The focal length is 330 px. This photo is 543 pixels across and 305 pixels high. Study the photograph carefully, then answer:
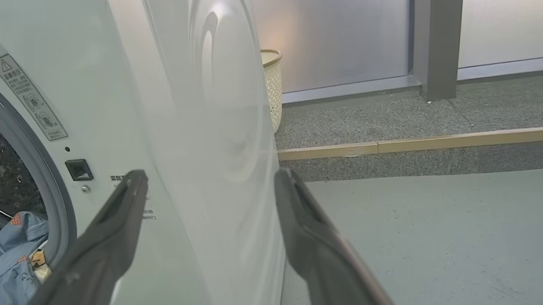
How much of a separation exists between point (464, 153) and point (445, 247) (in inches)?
11.94

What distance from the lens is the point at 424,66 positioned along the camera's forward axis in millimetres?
1094

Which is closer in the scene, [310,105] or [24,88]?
[24,88]

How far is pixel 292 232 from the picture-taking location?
98 millimetres

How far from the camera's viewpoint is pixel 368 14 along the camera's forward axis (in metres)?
1.114

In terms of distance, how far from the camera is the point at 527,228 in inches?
32.20

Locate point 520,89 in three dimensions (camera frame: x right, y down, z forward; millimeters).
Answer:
(758, -197, 1118)

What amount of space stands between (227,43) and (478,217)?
754 millimetres

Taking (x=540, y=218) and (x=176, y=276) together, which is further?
(x=540, y=218)

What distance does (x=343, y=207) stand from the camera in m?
0.964

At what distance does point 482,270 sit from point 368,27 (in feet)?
2.524

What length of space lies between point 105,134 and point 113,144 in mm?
11

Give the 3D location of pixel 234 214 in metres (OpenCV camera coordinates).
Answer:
(-0.050, 0.083, 0.437)

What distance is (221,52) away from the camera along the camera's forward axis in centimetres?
40.4

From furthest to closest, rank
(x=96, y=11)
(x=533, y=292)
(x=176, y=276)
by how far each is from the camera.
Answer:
(x=533, y=292)
(x=176, y=276)
(x=96, y=11)

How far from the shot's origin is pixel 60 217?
331 mm

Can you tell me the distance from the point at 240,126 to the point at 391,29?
0.872 m

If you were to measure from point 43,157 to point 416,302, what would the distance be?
702 mm

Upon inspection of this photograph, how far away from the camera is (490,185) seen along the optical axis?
0.956 meters

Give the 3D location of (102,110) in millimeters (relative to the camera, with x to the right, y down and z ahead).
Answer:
(-134, -33, 238)

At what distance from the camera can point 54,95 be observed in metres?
0.236

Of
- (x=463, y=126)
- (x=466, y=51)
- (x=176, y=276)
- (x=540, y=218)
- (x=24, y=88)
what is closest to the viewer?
(x=24, y=88)

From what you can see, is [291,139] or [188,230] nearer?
[188,230]
